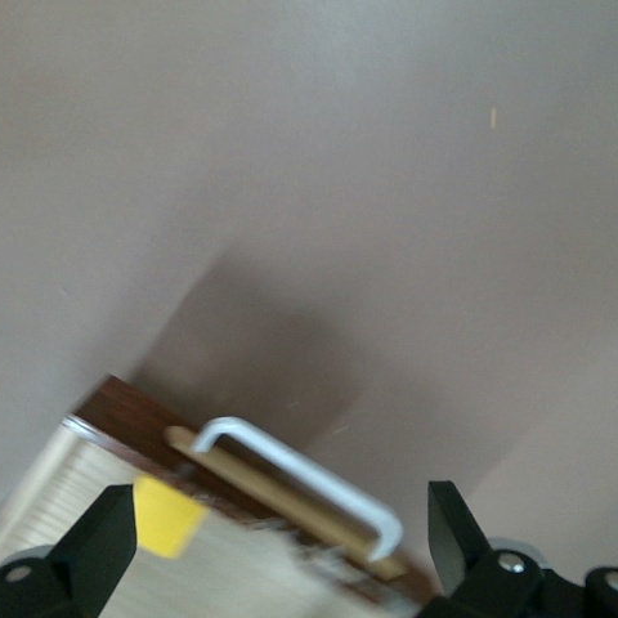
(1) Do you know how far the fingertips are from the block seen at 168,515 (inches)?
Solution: 8.4 inches.
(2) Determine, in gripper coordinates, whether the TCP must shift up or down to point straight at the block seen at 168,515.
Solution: Down.
